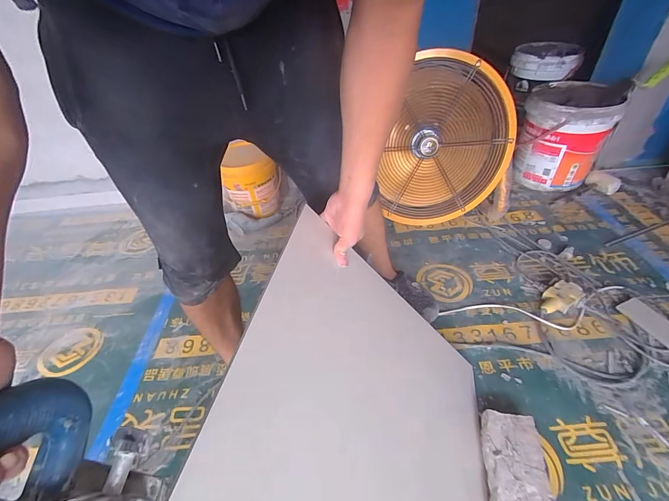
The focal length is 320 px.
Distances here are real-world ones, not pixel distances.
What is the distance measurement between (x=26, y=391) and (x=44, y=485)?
0.071 meters

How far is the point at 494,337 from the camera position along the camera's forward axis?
865 millimetres

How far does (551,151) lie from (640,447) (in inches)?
37.54

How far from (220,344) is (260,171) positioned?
73.7 centimetres

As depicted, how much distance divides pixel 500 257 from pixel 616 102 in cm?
62.2

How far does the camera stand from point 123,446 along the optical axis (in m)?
0.234

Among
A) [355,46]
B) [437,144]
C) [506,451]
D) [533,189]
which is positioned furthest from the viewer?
[533,189]

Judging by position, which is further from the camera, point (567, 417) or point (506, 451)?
point (567, 417)

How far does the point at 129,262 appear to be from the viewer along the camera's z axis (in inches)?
48.46

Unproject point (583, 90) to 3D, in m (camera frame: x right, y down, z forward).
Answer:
(0.911, -0.584, 1.168)

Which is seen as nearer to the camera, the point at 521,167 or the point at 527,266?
the point at 527,266

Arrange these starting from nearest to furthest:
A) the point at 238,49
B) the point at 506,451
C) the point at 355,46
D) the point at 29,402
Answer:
1. the point at 29,402
2. the point at 355,46
3. the point at 238,49
4. the point at 506,451

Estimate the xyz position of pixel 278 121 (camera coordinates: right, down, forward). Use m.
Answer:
(-0.090, -0.209, 0.517)

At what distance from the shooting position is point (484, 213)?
1188mm

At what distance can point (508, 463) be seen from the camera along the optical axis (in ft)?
2.052

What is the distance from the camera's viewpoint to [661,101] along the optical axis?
1129 mm

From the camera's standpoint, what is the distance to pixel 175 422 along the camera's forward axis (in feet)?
2.522

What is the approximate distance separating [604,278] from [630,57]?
2.447 feet

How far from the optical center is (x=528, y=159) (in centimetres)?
125.3

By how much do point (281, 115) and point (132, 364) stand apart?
814mm

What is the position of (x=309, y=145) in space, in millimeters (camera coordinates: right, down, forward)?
(-44, -187, 570)

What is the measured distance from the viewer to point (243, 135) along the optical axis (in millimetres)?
521
